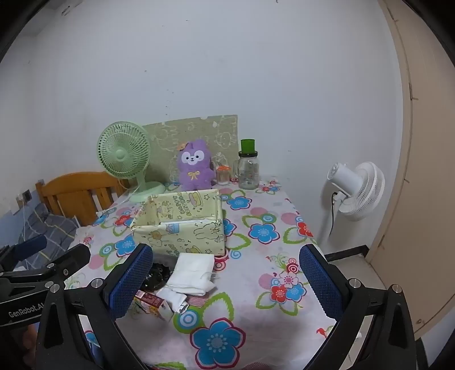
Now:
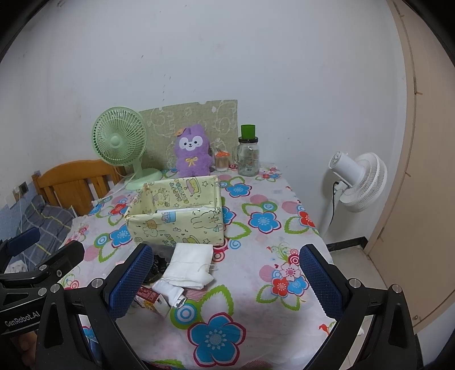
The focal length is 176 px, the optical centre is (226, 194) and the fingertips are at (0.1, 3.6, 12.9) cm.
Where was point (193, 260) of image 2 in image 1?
[196, 269]
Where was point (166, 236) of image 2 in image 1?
[170, 246]
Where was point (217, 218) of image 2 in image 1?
[218, 229]
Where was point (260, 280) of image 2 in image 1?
[259, 288]
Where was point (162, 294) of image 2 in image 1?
[166, 300]
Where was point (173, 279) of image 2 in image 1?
[176, 286]
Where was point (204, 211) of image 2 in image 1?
[206, 223]
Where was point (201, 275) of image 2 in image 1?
[203, 283]
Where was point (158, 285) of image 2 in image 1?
[162, 292]
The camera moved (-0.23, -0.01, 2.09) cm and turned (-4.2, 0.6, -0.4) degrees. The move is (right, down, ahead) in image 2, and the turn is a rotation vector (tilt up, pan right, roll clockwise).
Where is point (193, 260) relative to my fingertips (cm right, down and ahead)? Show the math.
Same point in image 1: (196, 269)
Lens distortion: small
Corrected for the turn = (196, 269) rotated by (4.2, -0.6, 0.4) degrees = (194, 254)
Parallax in y = 254 - 260 = -6 px, too small to triangulate
Estimated depth ≈ 27.1 cm
Right of the camera ≈ -5.4 cm
Down from the camera ≈ 10.8 cm
From the fingertips = (right, down, depth) - fingertips = (-5.4, 10.8, 27.1) - (0.1, 3.6, 12.9) = (-5.5, 7.2, 14.2) cm
Would closing now pinch that exact spot? no
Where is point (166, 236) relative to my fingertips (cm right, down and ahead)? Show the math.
Same point in image 1: (170, 246)
Lens distortion: small
Corrected for the turn = (170, 246) rotated by (4.2, -0.6, 0.4) degrees = (169, 232)
Parallax in y = 232 - 236 = -4 px, too small to triangulate
Estimated depth ≈ 33.1 cm
Right of the camera ≈ -12.0 cm
Down from the camera ≈ 8.2 cm
From the fingertips = (right, down, depth) - fingertips = (-12.0, 8.2, 33.1) - (0.1, 3.6, 12.9) = (-12.1, 4.6, 20.2) cm
Would closing now pinch that exact spot? no
